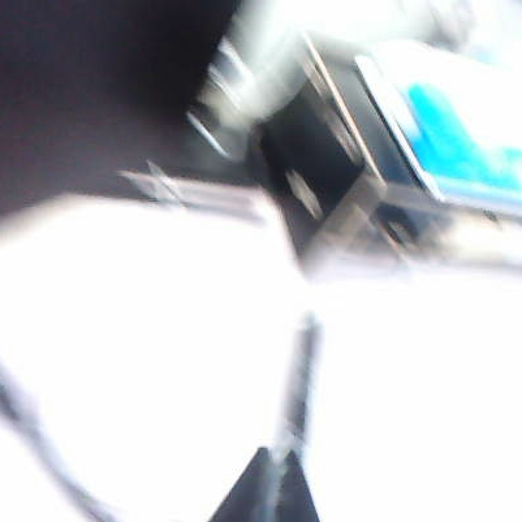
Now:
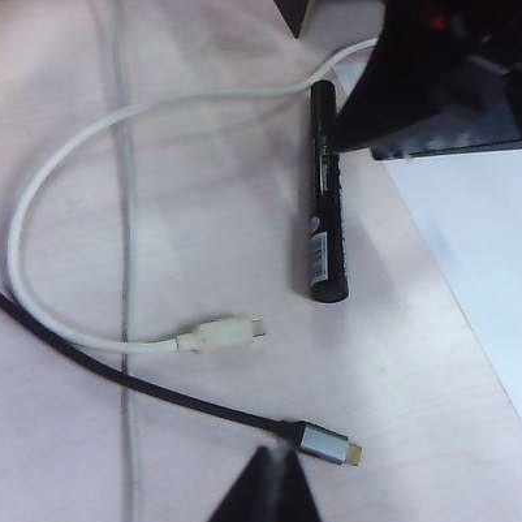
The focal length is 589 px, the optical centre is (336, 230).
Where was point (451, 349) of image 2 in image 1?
out of view
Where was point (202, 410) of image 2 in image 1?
out of view
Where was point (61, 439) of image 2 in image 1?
out of view
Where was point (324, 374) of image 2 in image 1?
out of view
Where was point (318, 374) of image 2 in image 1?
out of view
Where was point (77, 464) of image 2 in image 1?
out of view
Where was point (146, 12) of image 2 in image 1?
[188, 231]
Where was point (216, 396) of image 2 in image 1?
out of view
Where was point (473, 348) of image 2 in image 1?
out of view
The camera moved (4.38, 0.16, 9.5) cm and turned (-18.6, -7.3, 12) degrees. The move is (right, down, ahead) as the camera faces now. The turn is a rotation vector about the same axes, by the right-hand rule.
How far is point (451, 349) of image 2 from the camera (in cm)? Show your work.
In image 1: out of view, so can't triangulate
Depth ~ 29.4 cm
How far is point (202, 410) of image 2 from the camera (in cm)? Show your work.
In image 1: out of view, so can't triangulate
Depth ~ 24.3 cm
